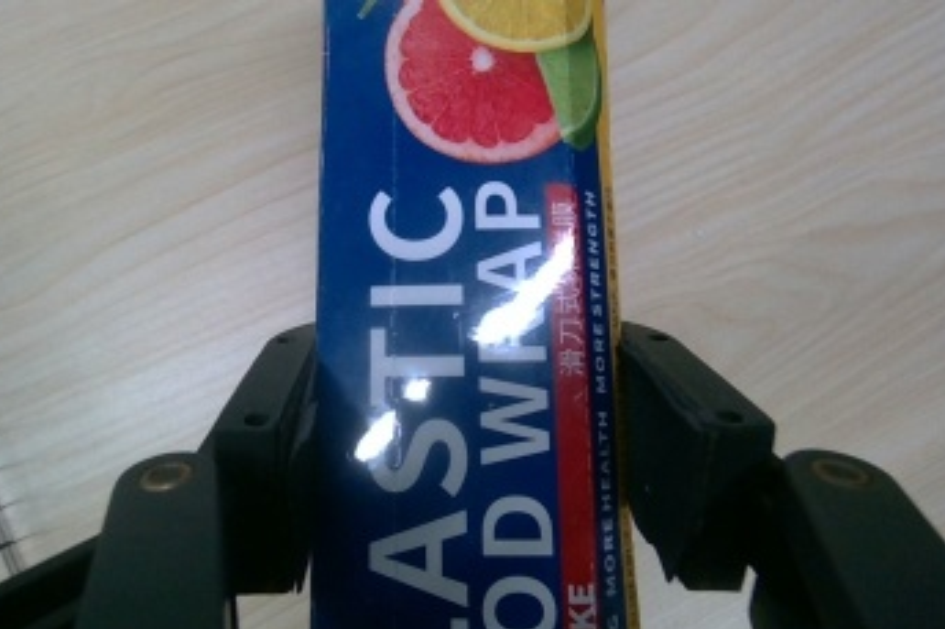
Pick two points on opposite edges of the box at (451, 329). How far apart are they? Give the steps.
True span: about 4.5 cm
Opposite edges: (320, 329), (616, 329)
Span in the image = 616 - 320 = 296 px
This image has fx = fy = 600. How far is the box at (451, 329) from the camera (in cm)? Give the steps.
Depth = focal length * true span / span in the image = 600 * 4.5 / 296 = 9.1 cm
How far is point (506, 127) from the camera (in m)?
0.097
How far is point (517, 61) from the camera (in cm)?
9.9
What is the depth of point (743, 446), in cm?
6.9
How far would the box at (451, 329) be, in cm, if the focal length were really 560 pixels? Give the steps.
Depth = focal length * true span / span in the image = 560 * 4.5 / 296 = 8.5 cm
